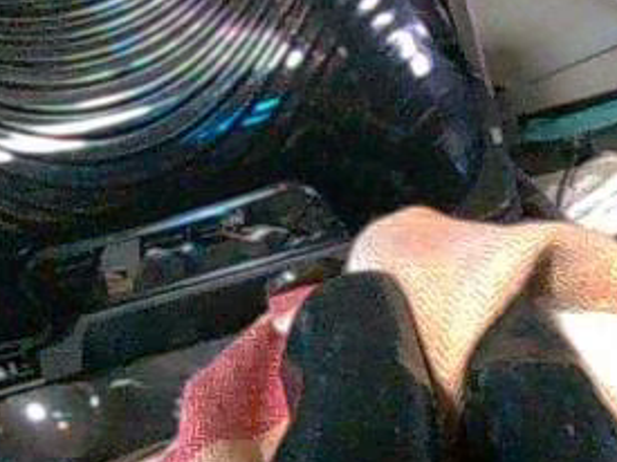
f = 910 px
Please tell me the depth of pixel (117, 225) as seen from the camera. 65.5 centimetres
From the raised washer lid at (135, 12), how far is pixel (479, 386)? 57.8 centimetres
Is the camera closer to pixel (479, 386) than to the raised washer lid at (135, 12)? yes
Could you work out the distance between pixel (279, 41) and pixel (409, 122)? 10.3 centimetres
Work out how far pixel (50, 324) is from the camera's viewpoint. 69.0 centimetres
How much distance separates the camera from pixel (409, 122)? 61.6 centimetres
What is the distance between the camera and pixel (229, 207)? 64.7 centimetres
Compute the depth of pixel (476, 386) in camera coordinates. 7.5 centimetres
